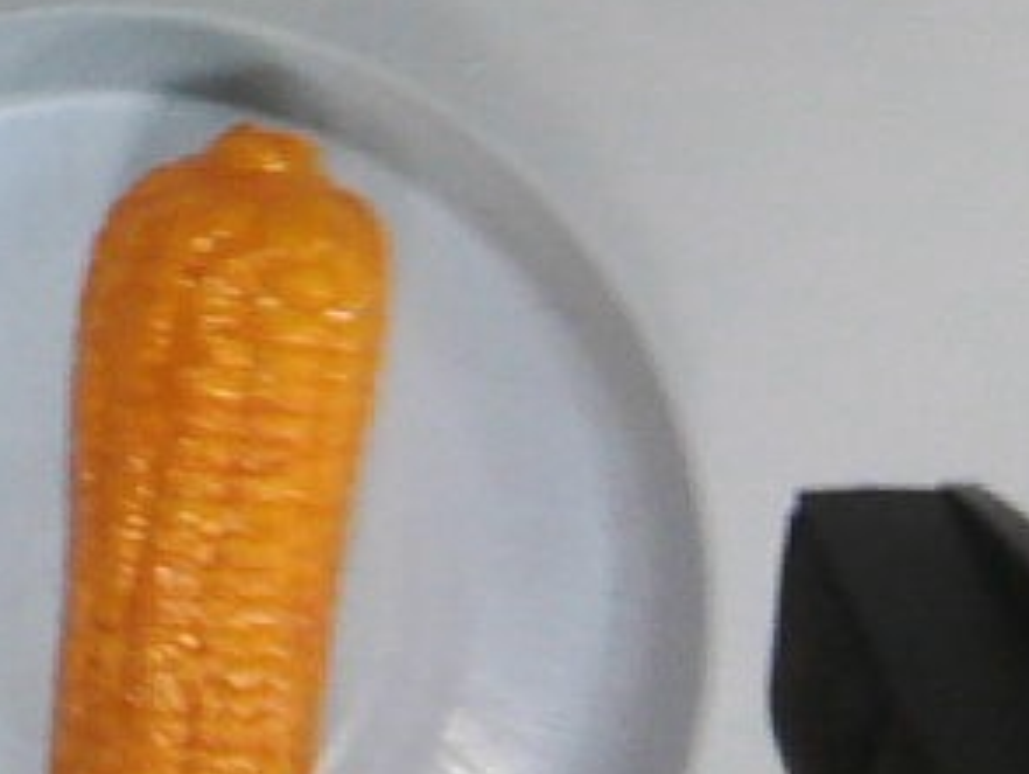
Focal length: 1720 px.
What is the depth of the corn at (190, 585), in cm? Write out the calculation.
Physical size ≈ 3.7 cm
Edge pixels: (71, 570), (331, 603)
Size in the image = sqrt((331 - 71)^2 + (603 - 570)^2) = 262 px
Distance = focal length * physical size / size in the image = 1720 * 3.7 / 262 = 24.3 cm
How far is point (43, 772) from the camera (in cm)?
28.2
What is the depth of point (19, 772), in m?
0.28
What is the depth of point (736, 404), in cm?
27.2
